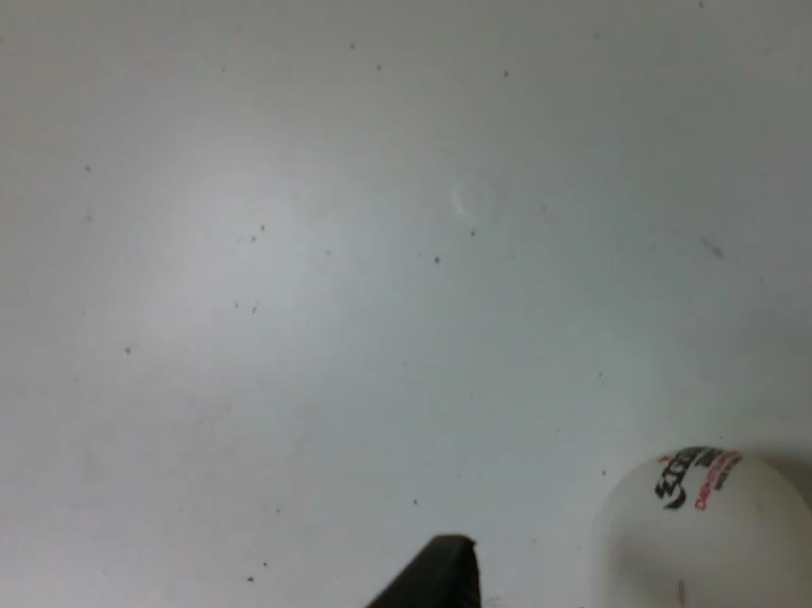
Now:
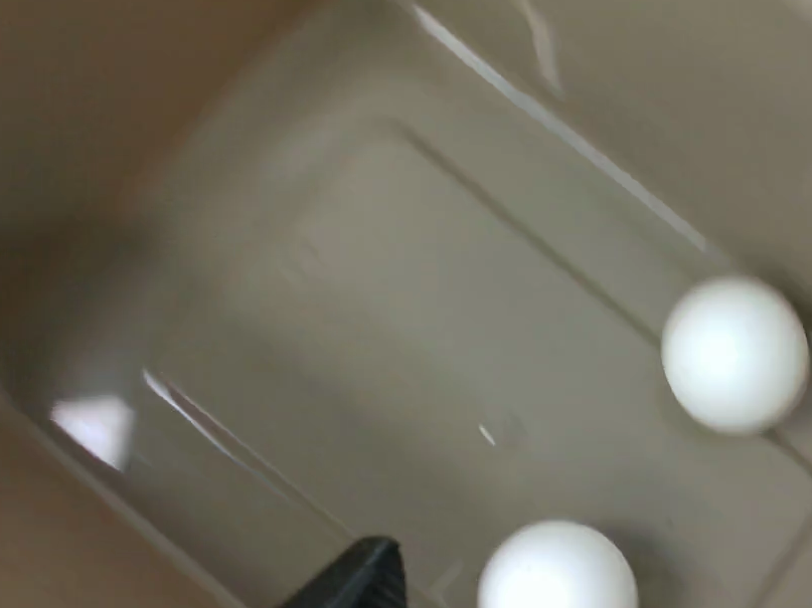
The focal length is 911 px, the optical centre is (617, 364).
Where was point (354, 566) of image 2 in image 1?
on the gripper
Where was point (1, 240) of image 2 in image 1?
out of view
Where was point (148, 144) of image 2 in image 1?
out of view
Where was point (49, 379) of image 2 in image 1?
out of view
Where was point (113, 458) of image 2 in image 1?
out of view
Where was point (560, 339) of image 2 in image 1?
out of view
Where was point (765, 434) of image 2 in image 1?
out of view
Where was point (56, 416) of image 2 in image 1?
out of view
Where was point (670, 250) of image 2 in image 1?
out of view
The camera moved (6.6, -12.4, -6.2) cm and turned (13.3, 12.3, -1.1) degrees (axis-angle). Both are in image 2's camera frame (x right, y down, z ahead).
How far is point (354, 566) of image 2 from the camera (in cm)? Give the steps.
Match in image 1: it moves with the camera, so can't triangulate
Estimated depth ≈ 10.4 cm
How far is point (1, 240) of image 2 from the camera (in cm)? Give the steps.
Match in image 1: out of view, so can't triangulate
Estimated depth ≈ 23.2 cm
